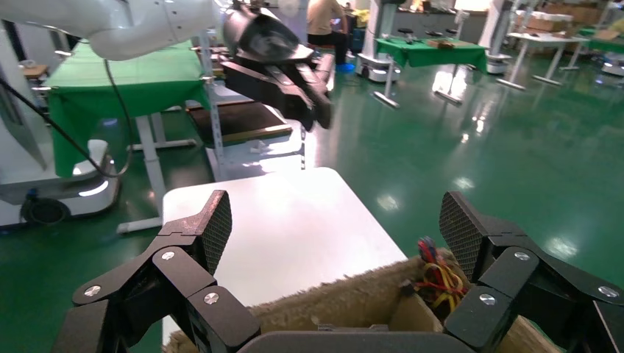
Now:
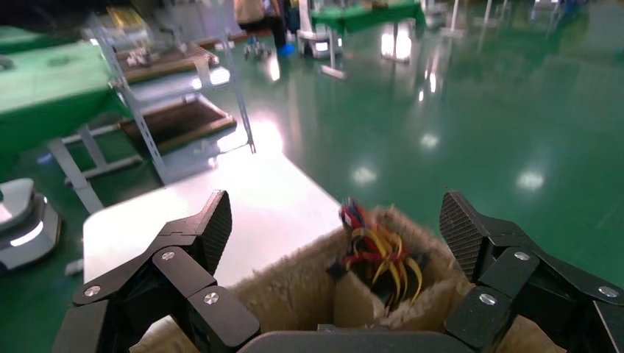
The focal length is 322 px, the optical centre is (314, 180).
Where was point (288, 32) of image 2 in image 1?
[349, 52]
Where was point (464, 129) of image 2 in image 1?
[504, 182]
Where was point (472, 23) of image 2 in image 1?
[532, 77]
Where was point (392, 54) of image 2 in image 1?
[447, 92]
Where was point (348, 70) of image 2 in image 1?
[400, 99]
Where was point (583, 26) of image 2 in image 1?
out of view
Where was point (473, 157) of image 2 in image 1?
[508, 212]
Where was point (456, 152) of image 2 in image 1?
[492, 203]
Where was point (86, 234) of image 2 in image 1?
[165, 205]
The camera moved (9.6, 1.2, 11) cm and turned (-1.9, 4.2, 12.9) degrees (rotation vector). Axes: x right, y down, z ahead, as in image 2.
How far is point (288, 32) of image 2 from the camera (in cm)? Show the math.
Match in image 1: (349, 52)
Lens distortion: small
With the camera's turn undone = (349, 52) rotated by (1.9, -4.2, -12.9) degrees = (295, 38)
Disparity in x = 295 − 288 = 7 px, too small to triangulate
Estimated depth ≈ 494.3 cm
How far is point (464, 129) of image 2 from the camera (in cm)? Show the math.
Match in image 1: (504, 182)
Lens distortion: small
With the camera's turn undone = (504, 182) rotated by (1.9, -4.2, -12.9) degrees = (469, 133)
Disparity in x = 469 − 464 = 5 px, too small to triangulate
Estimated depth ≈ 234.9 cm
